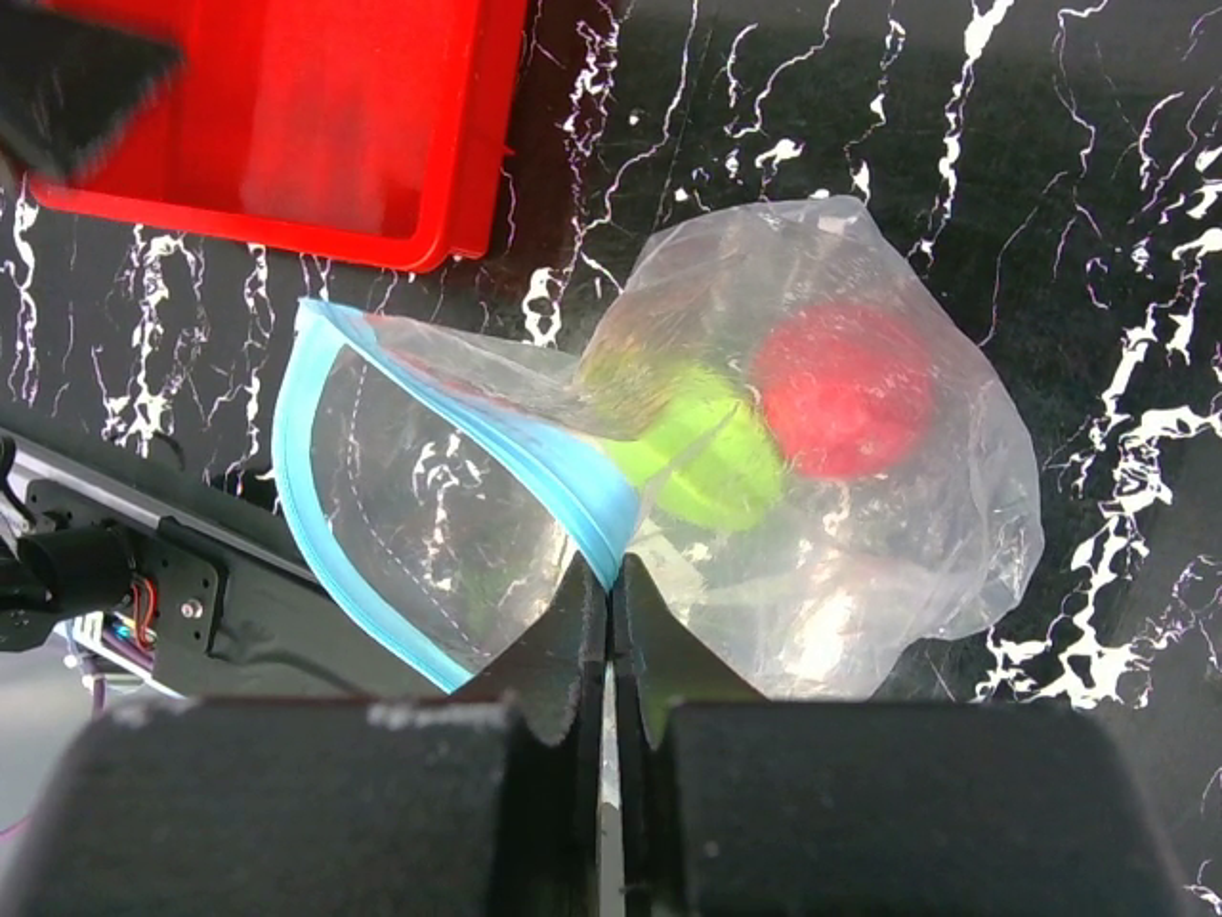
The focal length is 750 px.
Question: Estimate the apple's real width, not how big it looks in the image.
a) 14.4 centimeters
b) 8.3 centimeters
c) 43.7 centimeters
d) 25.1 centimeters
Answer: b

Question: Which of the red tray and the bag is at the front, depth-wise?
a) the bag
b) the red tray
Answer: a

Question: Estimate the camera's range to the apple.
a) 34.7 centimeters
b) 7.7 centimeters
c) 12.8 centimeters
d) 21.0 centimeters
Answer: a

